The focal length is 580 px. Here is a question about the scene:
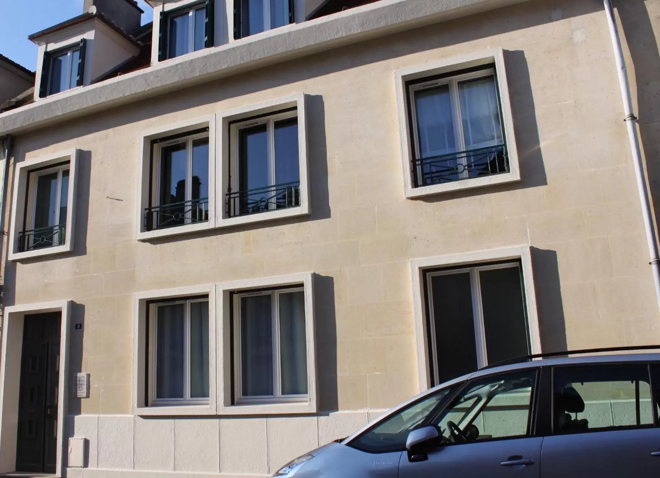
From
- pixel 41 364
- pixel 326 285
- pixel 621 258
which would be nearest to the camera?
pixel 621 258

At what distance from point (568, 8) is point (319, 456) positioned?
683 cm

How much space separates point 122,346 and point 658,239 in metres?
7.95

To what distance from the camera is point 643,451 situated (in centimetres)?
366

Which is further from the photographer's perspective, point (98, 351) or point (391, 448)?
point (98, 351)

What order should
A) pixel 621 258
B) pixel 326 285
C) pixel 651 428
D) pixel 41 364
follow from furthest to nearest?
pixel 41 364
pixel 326 285
pixel 621 258
pixel 651 428

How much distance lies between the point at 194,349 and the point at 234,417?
145cm

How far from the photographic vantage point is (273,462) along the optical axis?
26.3 ft

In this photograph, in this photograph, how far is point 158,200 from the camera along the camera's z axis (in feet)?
32.9

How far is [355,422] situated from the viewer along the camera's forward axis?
25.3 feet

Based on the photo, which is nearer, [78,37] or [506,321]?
[506,321]

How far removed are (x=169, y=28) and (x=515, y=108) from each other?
663cm

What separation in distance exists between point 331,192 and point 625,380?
17.3 feet

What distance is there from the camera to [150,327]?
9500mm

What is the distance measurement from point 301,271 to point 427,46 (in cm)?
379

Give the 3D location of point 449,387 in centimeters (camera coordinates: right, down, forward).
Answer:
(91, 114, 442)

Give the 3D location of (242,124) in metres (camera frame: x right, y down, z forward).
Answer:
(-1.48, -1.91, 9.70)

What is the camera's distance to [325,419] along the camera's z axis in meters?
7.86

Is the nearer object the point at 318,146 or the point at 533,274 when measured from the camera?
the point at 533,274

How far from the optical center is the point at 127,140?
1025 cm

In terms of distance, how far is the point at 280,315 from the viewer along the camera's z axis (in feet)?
29.0

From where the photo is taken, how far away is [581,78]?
766 cm

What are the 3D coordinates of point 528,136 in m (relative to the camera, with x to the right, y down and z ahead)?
(2.65, -1.37, 7.73)
